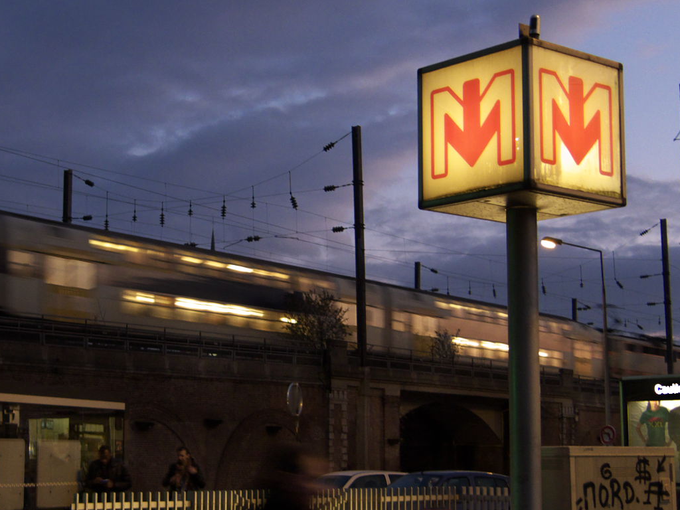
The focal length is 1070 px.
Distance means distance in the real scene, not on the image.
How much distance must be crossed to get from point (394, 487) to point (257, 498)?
409 cm

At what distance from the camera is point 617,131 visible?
7.57 metres

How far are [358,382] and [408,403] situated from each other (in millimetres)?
3616

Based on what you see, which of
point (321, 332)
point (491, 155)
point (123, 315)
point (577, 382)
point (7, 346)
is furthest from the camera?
point (577, 382)

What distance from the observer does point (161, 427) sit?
30.3 m

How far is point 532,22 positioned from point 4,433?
14.6m

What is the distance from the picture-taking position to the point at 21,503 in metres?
17.9

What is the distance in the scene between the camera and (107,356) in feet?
95.6

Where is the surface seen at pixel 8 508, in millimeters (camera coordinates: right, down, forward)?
(-5600, 4305, 17631)

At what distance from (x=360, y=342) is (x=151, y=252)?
7.83m

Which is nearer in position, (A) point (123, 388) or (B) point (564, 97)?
(B) point (564, 97)

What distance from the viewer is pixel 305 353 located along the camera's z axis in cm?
3644

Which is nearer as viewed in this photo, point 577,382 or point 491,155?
point 491,155

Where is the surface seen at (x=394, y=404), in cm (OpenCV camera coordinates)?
(189, 527, 3813)

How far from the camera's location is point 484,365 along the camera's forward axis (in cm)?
4577

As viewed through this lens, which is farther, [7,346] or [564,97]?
[7,346]

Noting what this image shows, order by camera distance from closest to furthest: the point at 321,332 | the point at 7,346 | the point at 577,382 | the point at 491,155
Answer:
the point at 491,155
the point at 7,346
the point at 321,332
the point at 577,382

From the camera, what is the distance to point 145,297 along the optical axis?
109ft

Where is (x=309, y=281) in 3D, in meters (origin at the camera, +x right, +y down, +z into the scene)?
(-1.17, 1.04, 41.19)

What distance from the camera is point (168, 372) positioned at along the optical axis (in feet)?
101

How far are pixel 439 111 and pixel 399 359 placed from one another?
106 ft

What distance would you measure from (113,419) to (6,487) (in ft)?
19.1

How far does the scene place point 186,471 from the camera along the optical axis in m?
16.4
